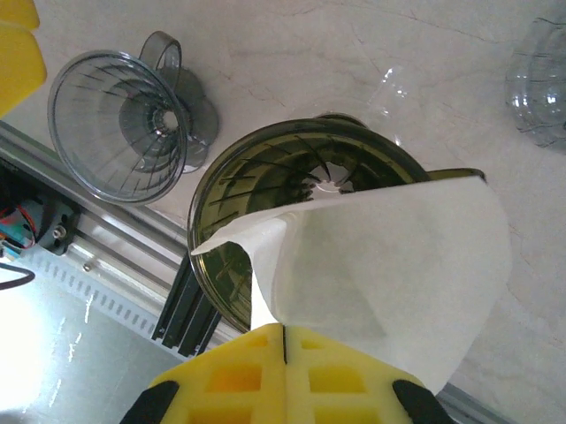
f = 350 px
Q1. Which is farther away in this picture, point (539, 324) or point (91, 253)?
A1. point (91, 253)

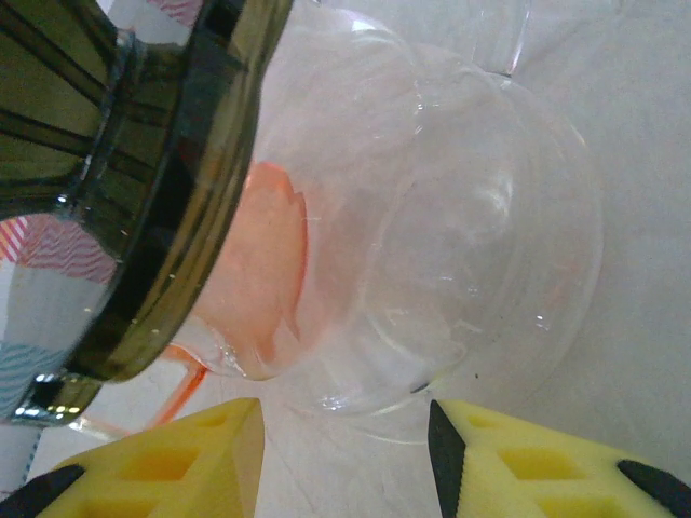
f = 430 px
Q2. Which is farther away in this picture, point (57, 458) or point (442, 82)?
A2. point (57, 458)

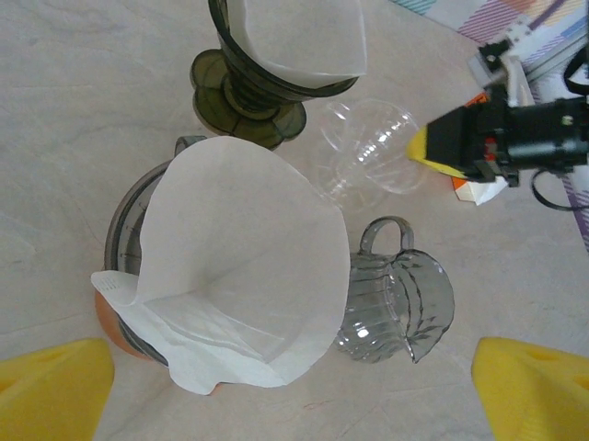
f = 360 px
Q3. Which is farther away in this picture, point (423, 19) or point (172, 113)?
A3. point (423, 19)

